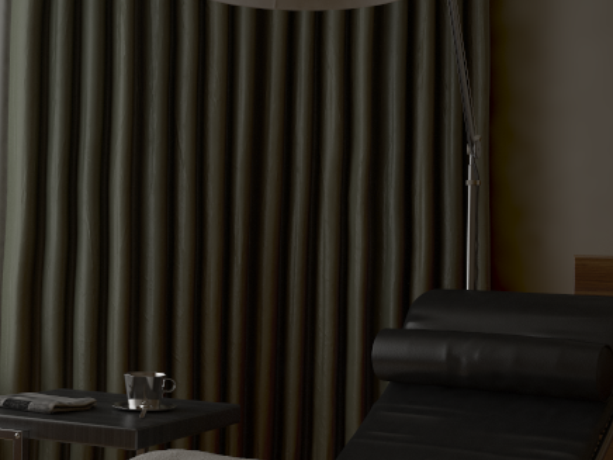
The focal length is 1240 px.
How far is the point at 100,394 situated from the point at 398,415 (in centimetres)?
74

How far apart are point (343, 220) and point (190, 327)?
24.6 inches

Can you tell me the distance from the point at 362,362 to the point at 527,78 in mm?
1102

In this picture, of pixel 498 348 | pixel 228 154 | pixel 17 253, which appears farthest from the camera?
pixel 228 154

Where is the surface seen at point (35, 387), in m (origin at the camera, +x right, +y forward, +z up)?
(-0.82, 3.73, -0.48)

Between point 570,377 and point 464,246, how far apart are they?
48.7 inches

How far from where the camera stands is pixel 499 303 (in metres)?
3.14

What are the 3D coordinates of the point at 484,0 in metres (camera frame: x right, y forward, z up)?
(0.56, 4.01, 0.73)

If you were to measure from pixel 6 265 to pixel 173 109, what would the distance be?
70 cm

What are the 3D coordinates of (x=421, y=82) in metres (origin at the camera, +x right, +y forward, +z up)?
(0.36, 3.96, 0.47)

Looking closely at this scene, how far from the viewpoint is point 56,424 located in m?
2.60

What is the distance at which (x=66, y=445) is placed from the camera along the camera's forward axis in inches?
147

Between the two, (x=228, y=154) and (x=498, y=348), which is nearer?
(x=498, y=348)

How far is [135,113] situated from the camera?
12.4 ft

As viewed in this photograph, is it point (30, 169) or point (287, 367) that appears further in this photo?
point (287, 367)

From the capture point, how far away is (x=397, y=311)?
391 cm

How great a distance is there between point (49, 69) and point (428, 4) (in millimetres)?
1210

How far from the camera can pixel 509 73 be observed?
4200 millimetres

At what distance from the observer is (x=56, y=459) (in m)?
3.66

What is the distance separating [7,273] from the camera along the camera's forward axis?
12.1ft

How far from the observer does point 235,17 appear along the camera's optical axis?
3847mm

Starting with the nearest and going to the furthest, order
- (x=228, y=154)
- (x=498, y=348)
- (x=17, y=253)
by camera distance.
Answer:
1. (x=498, y=348)
2. (x=17, y=253)
3. (x=228, y=154)
